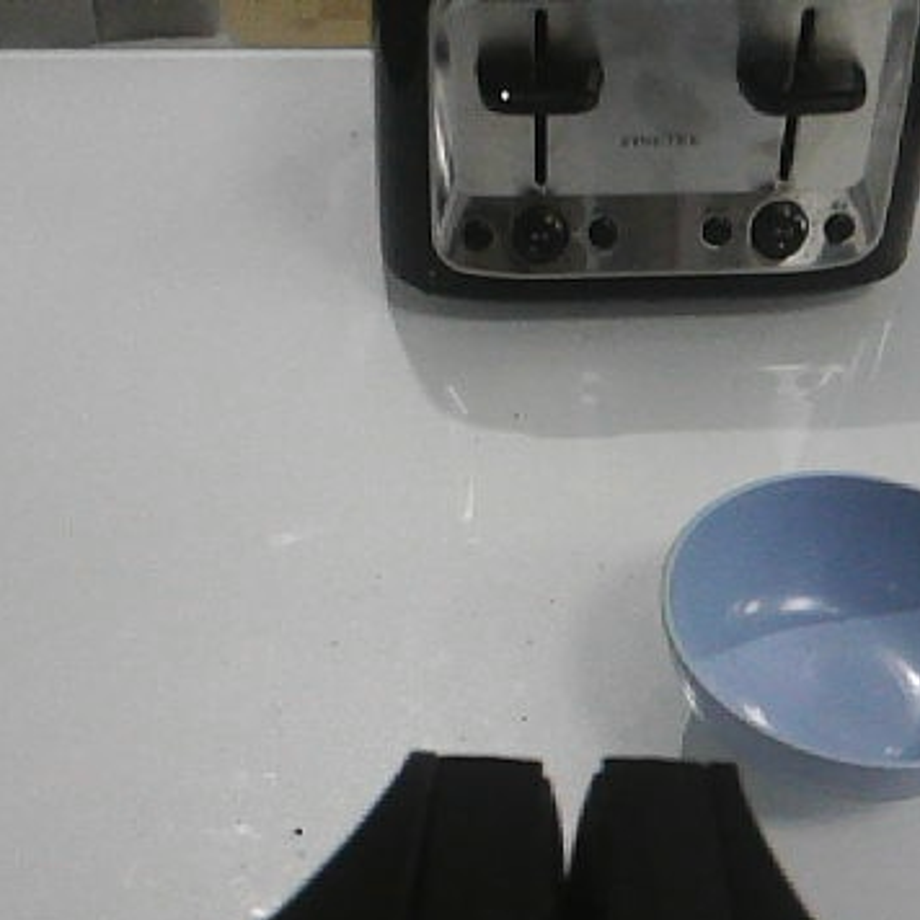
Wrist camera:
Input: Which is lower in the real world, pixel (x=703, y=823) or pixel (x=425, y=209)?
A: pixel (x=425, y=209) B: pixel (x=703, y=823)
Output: A: pixel (x=425, y=209)
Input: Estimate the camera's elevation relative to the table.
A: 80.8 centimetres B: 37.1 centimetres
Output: B: 37.1 centimetres
